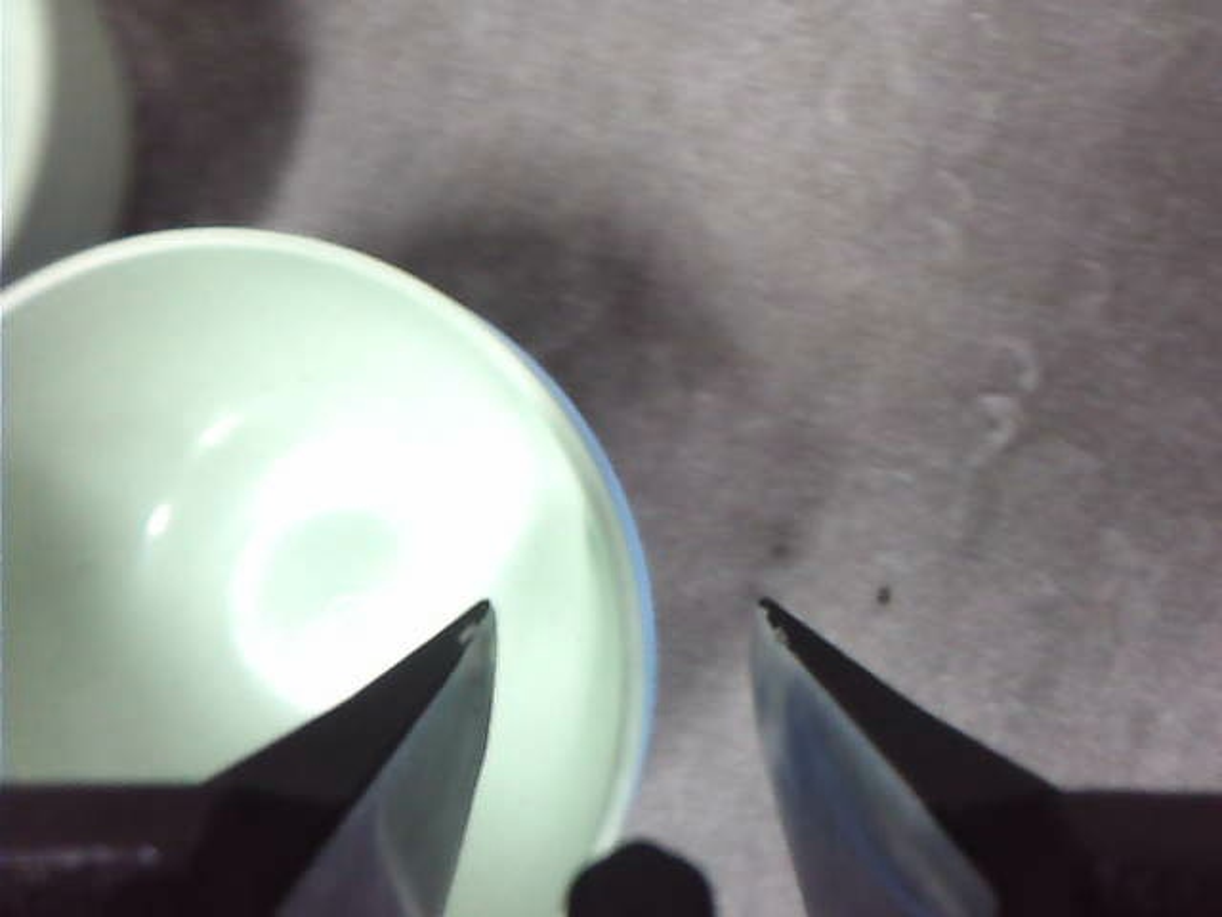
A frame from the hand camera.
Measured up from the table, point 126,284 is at 59 mm.
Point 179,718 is 26 mm above the table.
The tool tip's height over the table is 63 mm.
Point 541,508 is 16 mm above the table.
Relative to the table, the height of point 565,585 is 19 mm.
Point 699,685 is 0 mm above the table.
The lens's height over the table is 196 mm.
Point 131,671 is 31 mm above the table.
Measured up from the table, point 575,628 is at 23 mm.
